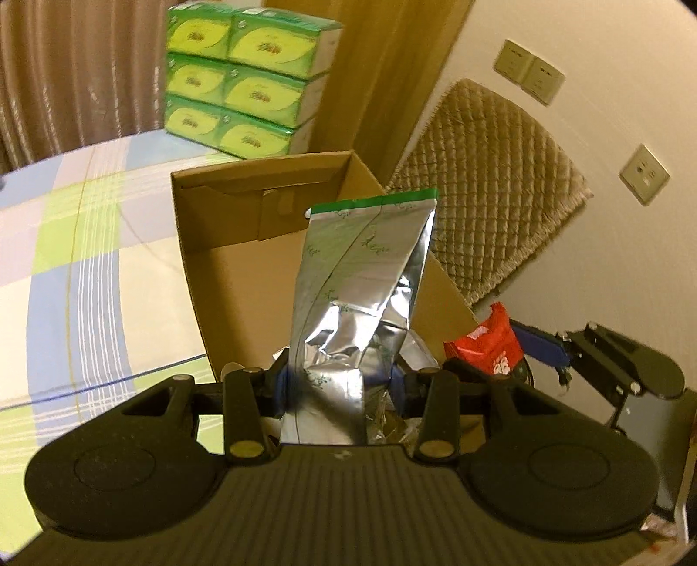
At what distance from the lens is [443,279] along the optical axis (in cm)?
29.0

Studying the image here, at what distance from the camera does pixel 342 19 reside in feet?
1.600

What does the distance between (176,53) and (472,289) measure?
2.552 feet

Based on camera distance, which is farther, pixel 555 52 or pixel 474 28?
pixel 474 28

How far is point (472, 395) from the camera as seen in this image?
8.9 cm

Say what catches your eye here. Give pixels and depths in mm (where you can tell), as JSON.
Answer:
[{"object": "tall silver foil bag", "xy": [362, 279]}, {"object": "checked bedcover", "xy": [78, 243], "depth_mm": 331}, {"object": "cardboard box", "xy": [279, 243], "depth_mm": 422}]

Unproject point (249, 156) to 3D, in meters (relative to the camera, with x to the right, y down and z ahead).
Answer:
(-0.153, -0.198, 0.490)

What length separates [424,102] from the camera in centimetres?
79.0

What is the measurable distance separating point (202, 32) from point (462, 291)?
0.757 meters

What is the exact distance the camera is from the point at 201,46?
1.188ft

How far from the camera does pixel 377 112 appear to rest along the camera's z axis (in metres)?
0.752

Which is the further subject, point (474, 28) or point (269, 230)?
point (474, 28)

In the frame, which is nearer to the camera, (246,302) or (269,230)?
(246,302)

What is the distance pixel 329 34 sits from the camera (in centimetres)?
35.0

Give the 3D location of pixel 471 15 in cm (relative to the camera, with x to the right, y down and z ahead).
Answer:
(32.1, -65.5, 56.3)

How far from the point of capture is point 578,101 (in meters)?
0.456

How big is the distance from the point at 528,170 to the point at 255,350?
1.977 ft

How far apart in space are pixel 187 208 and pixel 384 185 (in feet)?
2.583
